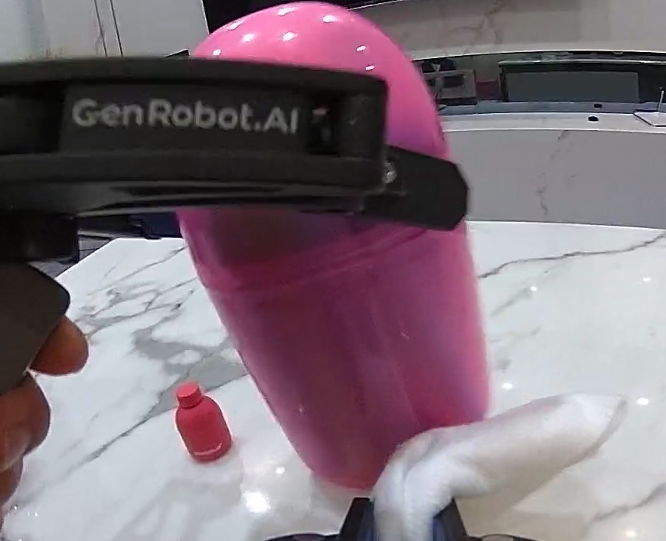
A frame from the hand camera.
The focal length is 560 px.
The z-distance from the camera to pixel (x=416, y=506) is 11.3 cm.
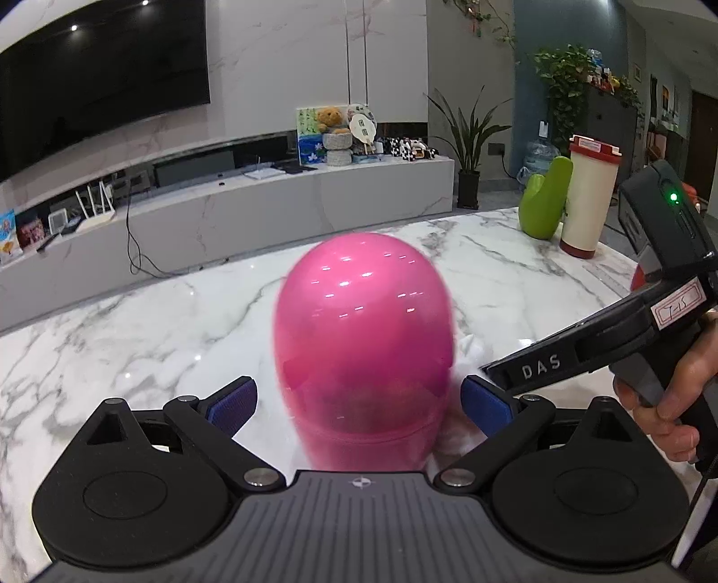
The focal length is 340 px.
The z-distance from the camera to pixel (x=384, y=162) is 154.3 cm.
